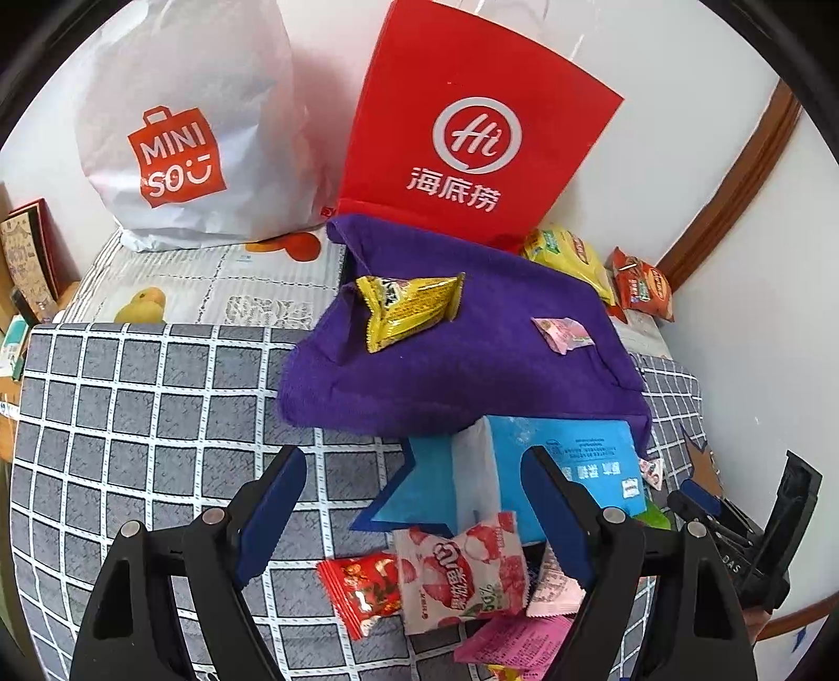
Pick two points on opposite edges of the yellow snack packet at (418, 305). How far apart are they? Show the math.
Physical span ≈ 7.6 cm
Endpoints: (371, 314), (460, 298)
Apparent span = sqrt((460 - 371)^2 + (314 - 298)^2) = 90 px
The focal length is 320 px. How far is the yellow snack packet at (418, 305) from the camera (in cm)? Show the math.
Depth = focal length * physical span / apparent span = 320 * 7.6 / 90 = 27.0 cm
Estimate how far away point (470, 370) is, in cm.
28.3
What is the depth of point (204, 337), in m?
0.21
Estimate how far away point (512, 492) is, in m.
0.17
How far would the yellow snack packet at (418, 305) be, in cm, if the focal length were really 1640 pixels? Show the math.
Depth = focal length * physical span / apparent span = 1640 * 7.6 / 90 = 138.5 cm
